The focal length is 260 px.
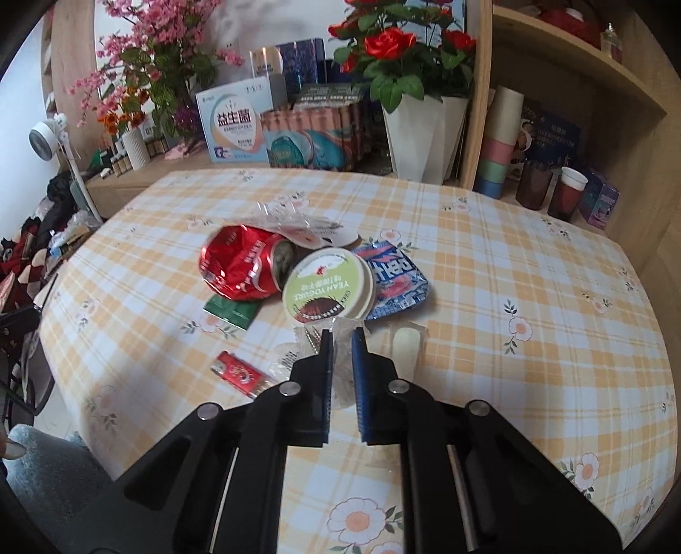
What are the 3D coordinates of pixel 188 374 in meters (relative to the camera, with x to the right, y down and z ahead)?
(-0.143, 0.095, 0.203)

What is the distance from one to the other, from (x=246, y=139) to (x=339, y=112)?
314mm

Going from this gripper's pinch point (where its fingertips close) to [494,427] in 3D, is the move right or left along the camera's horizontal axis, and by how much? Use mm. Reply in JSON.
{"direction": "right", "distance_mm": 42}

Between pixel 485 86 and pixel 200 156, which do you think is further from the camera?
pixel 200 156

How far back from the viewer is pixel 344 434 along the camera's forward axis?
170 mm

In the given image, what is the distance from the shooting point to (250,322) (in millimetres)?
245

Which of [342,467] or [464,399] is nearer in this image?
[342,467]

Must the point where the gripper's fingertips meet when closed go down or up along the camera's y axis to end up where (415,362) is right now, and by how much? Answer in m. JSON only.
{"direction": "down", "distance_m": 0.035}

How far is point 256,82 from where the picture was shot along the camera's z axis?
0.479 m

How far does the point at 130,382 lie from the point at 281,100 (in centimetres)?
64.9

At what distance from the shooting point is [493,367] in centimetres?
19.7

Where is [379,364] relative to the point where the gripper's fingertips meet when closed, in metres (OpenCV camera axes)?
(0.013, -0.002, -0.035)

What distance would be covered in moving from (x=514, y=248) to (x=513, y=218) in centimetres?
9.2

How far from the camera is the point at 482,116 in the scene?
323 millimetres

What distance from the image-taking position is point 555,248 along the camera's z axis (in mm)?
311

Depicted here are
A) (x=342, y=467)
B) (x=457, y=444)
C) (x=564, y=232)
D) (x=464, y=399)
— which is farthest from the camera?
(x=564, y=232)

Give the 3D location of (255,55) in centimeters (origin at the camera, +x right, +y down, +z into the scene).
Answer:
(-24.0, -61.1, 51.5)

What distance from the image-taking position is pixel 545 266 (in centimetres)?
28.4

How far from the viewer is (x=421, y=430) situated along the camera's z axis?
59 millimetres

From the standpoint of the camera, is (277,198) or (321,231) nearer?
(321,231)

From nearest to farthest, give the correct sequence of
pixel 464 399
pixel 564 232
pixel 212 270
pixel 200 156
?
pixel 464 399, pixel 212 270, pixel 564 232, pixel 200 156

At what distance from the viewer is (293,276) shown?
24.9 cm

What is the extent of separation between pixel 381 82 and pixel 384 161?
0.261 meters

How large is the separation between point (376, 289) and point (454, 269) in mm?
121

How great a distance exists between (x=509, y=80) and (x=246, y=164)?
77.2 cm

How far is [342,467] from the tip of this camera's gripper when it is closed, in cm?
10.5

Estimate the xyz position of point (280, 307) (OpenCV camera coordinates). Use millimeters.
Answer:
(-61, 34, 257)
